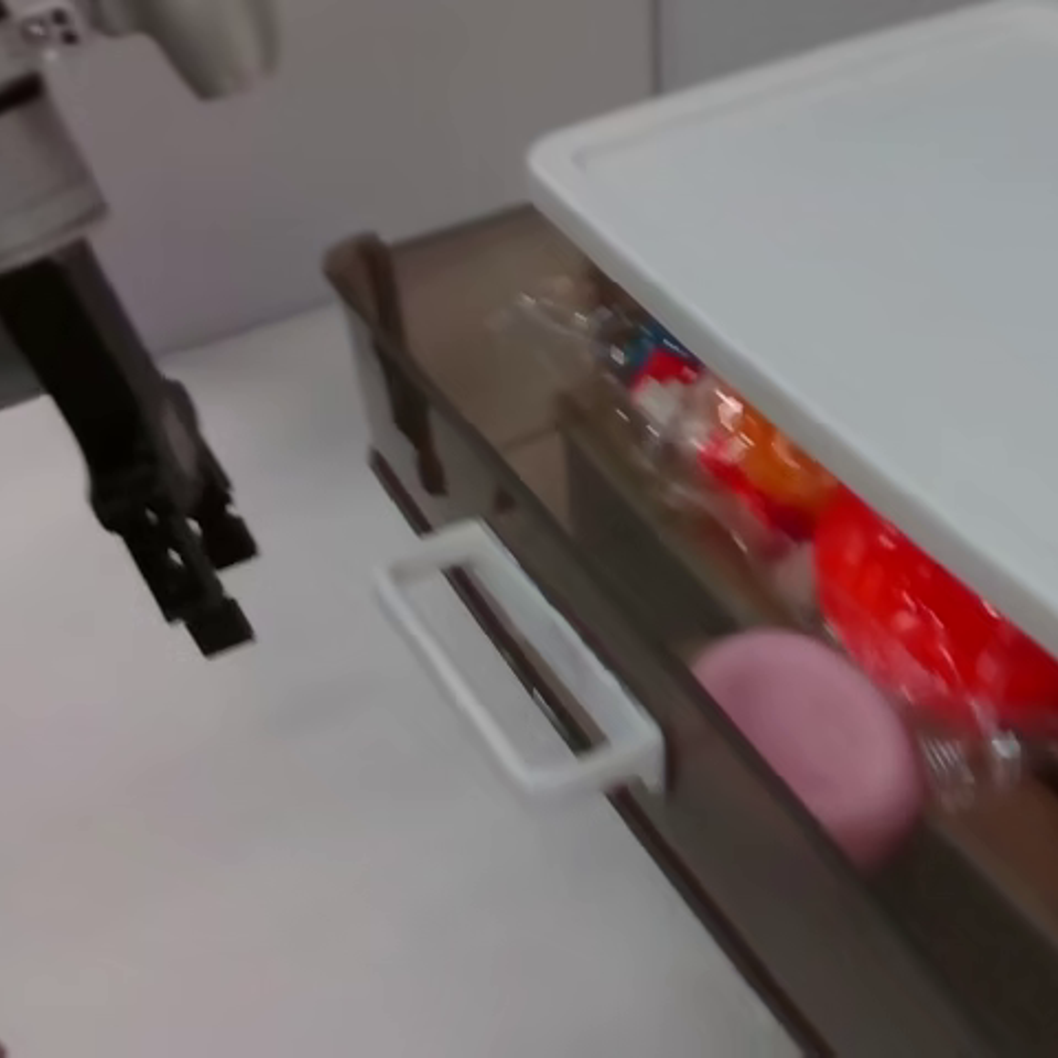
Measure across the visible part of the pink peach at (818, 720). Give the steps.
Actual size: about 6.6 cm
Edges: (743, 632), (911, 828)
Apparent size = sqrt((911 - 743)^2 + (828 - 632)^2) = 258 px
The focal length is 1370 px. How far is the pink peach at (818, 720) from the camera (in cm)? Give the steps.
Depth = focal length * actual size / apparent size = 1370 * 6.6 / 258 = 35.0 cm
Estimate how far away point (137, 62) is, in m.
0.779
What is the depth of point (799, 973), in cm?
32.5
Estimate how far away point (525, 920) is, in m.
0.565
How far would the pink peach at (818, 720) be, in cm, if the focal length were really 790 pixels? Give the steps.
Depth = focal length * actual size / apparent size = 790 * 6.6 / 258 = 20.2 cm
